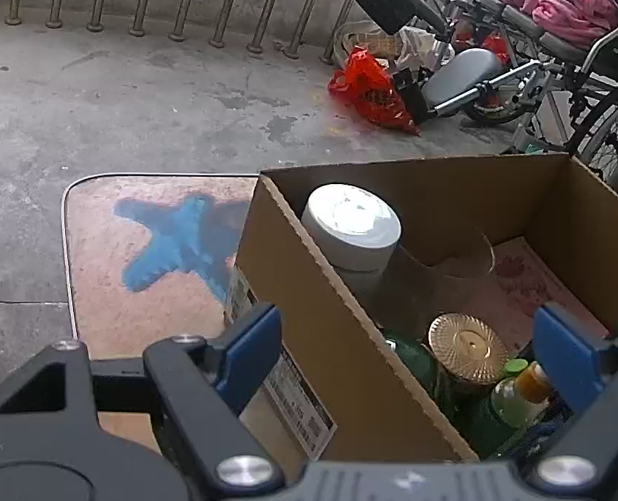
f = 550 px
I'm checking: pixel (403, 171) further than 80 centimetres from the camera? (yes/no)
No.

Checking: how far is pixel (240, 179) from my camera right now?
47 centimetres.

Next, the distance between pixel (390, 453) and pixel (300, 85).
174 centimetres.

